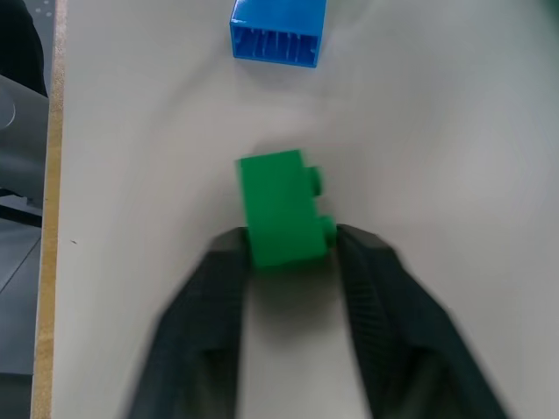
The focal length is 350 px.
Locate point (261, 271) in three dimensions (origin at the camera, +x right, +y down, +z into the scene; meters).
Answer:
(-0.005, 0.018, 0.102)

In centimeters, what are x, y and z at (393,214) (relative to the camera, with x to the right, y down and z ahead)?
(3.5, 0.1, 10.6)

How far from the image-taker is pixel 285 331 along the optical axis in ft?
0.302

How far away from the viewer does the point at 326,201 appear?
0.108 meters

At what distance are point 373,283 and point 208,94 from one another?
0.087 metres

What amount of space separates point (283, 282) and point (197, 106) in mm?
67

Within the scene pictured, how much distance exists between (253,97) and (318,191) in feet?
0.150

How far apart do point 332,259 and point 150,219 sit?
5.7 centimetres

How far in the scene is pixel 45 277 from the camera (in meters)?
0.101

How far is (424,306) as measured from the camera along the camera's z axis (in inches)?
2.63

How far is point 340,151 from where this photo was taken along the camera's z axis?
11.5 centimetres

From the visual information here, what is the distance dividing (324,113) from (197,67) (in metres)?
0.049

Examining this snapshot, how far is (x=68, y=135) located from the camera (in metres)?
0.115

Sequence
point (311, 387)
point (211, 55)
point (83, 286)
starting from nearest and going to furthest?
point (311, 387), point (83, 286), point (211, 55)

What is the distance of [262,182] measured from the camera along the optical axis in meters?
0.093

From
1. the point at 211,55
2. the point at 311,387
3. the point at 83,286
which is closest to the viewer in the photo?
the point at 311,387

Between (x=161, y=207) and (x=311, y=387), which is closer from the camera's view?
(x=311, y=387)

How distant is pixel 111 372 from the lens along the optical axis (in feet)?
0.307

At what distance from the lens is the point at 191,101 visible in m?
0.120

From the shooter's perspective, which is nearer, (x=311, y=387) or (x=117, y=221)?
(x=311, y=387)

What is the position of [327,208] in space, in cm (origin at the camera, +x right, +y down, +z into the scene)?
(1.5, 0.0, 10.7)

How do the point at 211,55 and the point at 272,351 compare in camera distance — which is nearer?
the point at 272,351
